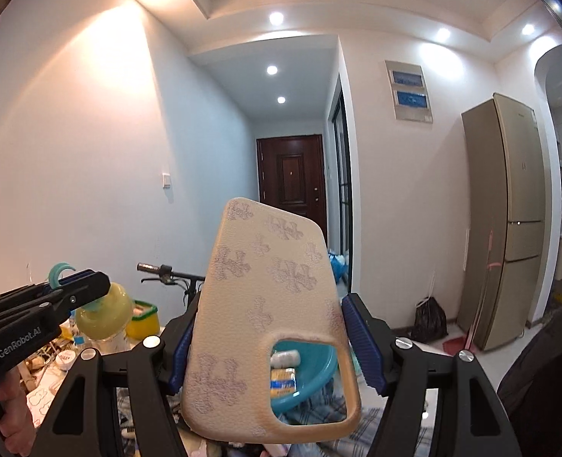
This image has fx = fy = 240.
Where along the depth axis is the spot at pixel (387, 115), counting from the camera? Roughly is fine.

4 ft from the camera.

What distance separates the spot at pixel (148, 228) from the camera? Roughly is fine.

Its depth is about 4 ft.

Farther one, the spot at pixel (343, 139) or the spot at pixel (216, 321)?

I'd go with the spot at pixel (343, 139).

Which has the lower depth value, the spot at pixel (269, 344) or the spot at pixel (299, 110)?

The spot at pixel (269, 344) is nearer.

